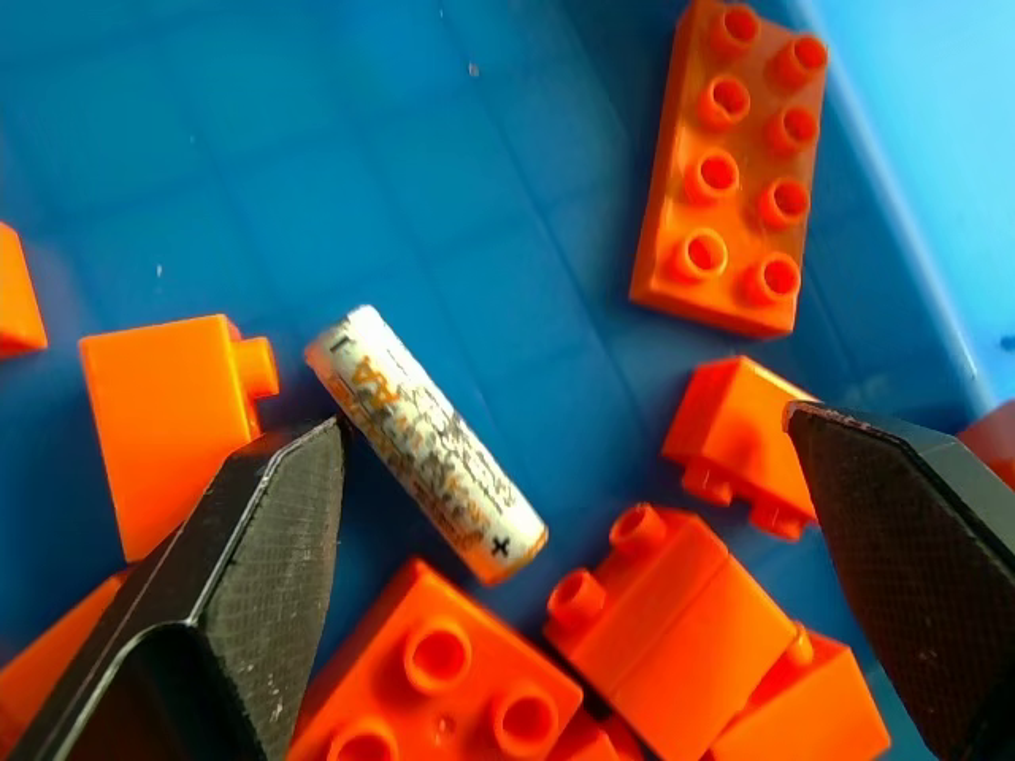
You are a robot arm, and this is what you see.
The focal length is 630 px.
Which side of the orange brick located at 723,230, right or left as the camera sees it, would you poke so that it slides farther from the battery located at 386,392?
left
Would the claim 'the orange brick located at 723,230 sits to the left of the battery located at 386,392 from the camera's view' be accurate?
no
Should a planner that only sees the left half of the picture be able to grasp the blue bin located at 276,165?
yes
